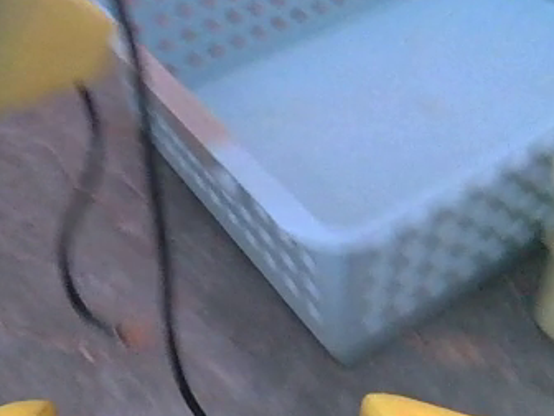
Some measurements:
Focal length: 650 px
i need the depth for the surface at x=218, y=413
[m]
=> The surface at x=218, y=413 sits about 0.24 m away.
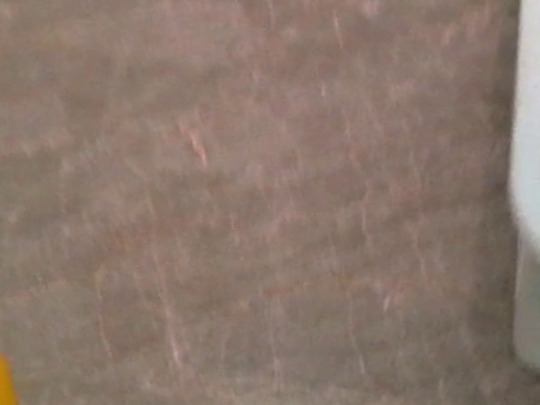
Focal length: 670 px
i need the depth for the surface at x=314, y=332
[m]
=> The surface at x=314, y=332 sits about 0.19 m away.
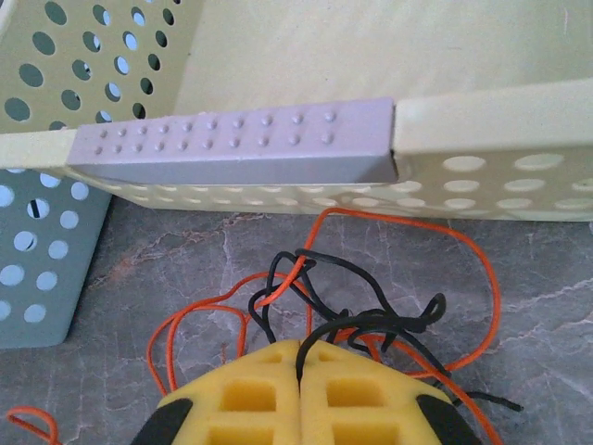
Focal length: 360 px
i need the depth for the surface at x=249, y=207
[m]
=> The surface at x=249, y=207 sits about 0.15 m away.
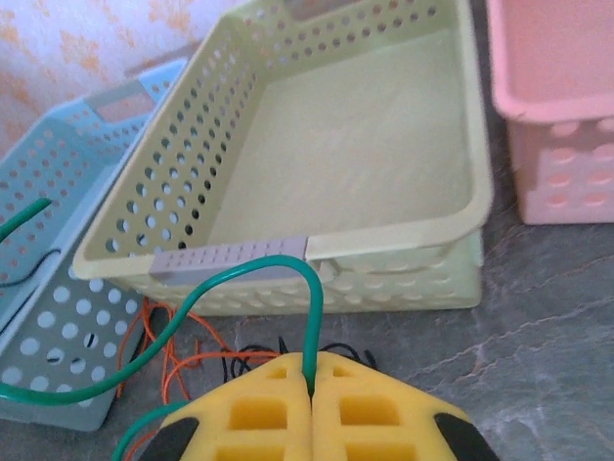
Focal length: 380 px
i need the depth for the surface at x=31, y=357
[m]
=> The surface at x=31, y=357 sits about 0.20 m away.
